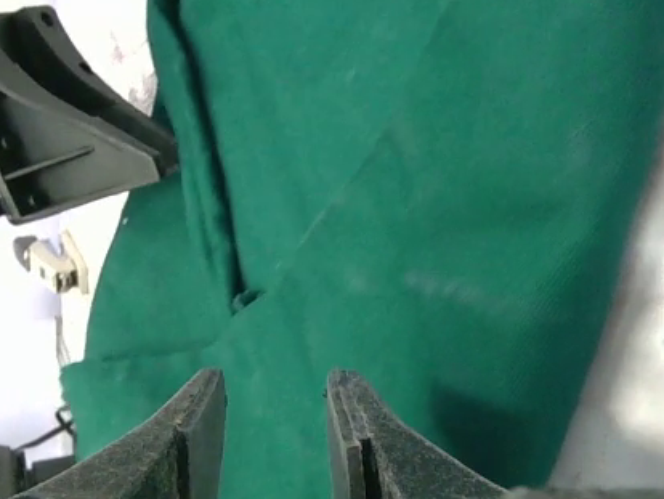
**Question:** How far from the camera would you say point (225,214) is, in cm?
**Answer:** 28.4 centimeters

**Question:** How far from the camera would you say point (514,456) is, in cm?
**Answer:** 13.2 centimeters

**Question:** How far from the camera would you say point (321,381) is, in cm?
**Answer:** 19.8 centimeters

